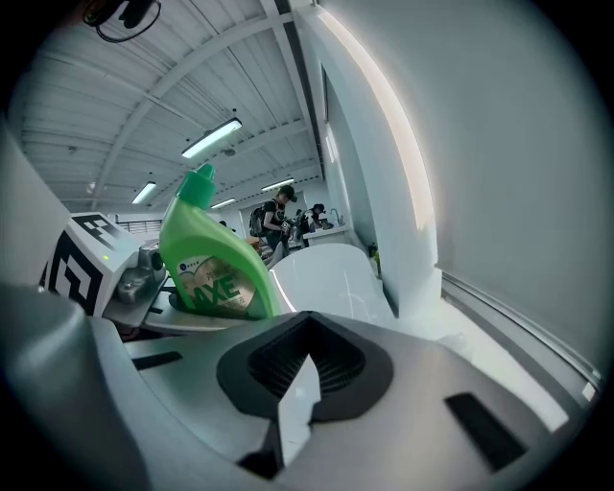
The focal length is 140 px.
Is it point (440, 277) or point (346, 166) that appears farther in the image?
point (346, 166)

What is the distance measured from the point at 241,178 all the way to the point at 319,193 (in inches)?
98.10

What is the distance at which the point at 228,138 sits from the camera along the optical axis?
2.25m

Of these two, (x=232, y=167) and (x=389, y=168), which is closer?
(x=389, y=168)

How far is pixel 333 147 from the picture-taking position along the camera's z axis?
2.02 m

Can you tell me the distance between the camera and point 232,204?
4.03 meters

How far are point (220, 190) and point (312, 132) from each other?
3.51 m

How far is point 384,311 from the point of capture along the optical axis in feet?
1.47

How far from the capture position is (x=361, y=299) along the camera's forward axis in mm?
549

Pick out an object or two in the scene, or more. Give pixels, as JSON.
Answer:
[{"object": "labelled bottle", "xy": [216, 264]}]

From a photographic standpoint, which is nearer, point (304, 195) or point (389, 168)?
point (389, 168)

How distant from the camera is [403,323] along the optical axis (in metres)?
0.48

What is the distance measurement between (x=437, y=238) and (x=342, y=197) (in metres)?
1.85

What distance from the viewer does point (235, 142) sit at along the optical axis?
7.986 feet

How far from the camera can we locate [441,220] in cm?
38.1

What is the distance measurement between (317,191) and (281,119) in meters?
2.20

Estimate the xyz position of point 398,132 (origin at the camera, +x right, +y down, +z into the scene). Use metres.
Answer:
(0.322, -0.400, 0.400)

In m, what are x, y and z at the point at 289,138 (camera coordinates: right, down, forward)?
(-0.435, -2.292, 2.758)
